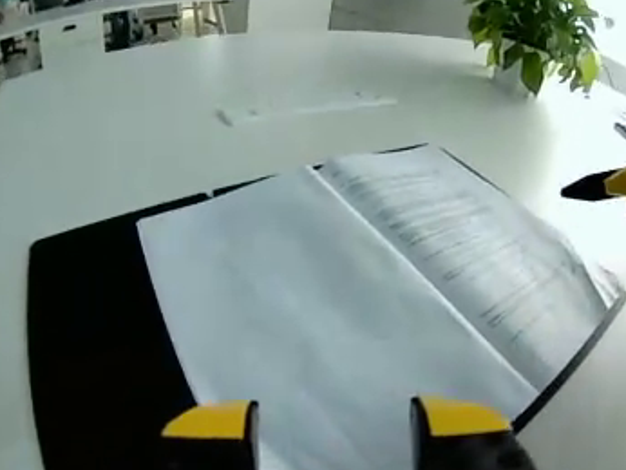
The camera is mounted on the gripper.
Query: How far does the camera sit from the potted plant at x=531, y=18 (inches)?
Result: 25.6
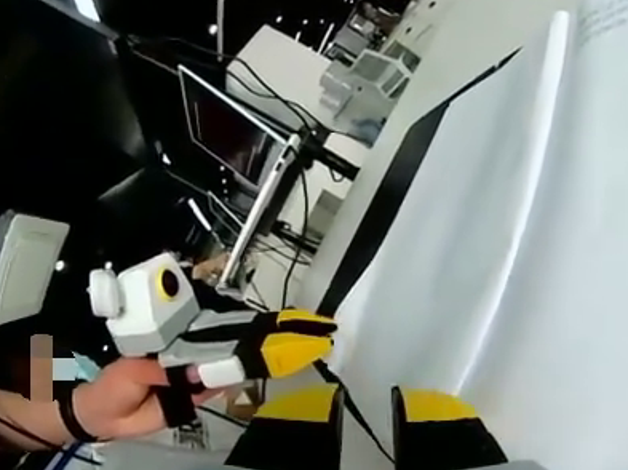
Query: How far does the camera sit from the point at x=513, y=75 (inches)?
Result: 8.0
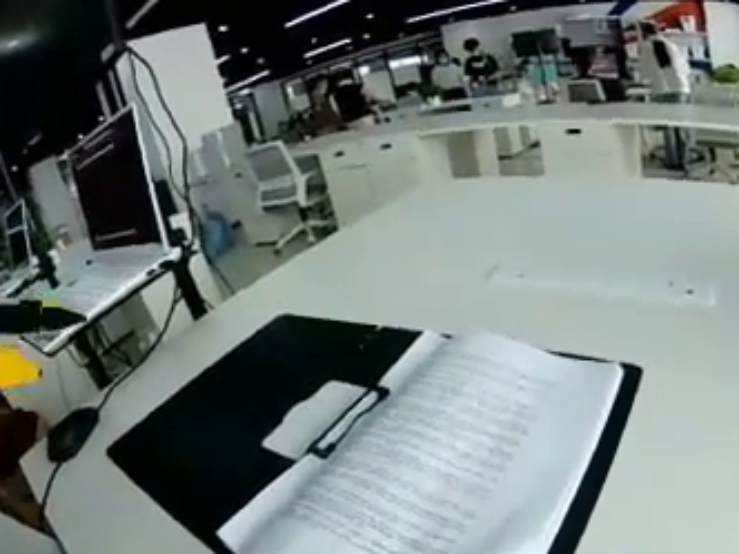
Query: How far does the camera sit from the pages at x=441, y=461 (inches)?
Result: 12.5
